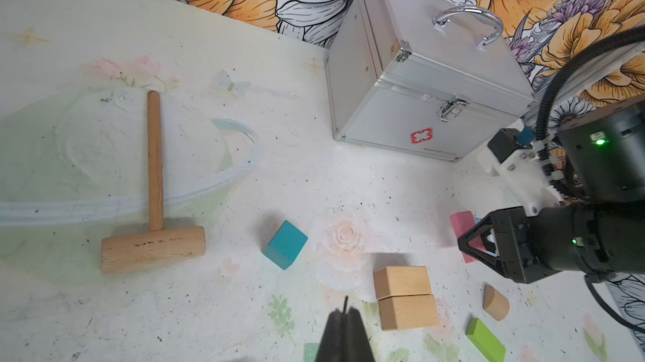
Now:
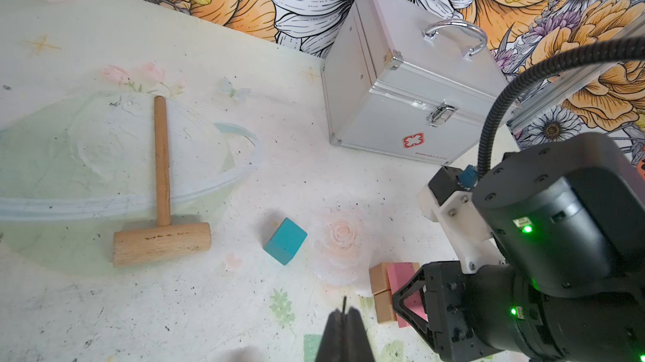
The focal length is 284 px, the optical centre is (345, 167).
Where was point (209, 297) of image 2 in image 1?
[204, 304]
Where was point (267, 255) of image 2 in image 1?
[266, 259]
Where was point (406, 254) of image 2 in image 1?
[413, 256]
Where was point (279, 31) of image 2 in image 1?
[280, 20]
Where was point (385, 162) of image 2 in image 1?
[391, 158]
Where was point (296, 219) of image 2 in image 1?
[296, 220]
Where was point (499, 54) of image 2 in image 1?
[514, 42]
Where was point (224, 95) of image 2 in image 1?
[222, 89]
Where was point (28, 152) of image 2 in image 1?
[13, 152]
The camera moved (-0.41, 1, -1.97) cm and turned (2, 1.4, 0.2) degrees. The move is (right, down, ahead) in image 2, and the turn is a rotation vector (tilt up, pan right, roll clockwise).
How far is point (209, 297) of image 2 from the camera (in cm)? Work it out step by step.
Same point in image 1: (204, 304)
Lens distortion: small, but non-square pixels can throw off triangulation
Estimated depth ≈ 26.4 cm
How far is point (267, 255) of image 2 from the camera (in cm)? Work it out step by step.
Same point in image 1: (266, 259)
Lens distortion: small
Without the rotation = (266, 259) rotated by (-2, -1.4, -0.2) degrees = (258, 271)
Parallax in y = 271 − 255 = 16 px
Pixels from centre = 271 − 167 = 104 px
Depth = (focal length × move down − pixels from centre × move ahead) / parallax = (284 × 1 − 104 × (-1.97)) / 16 = (284 − (-204.88)) / 16 = 488.88 / 16 = 30.6 cm
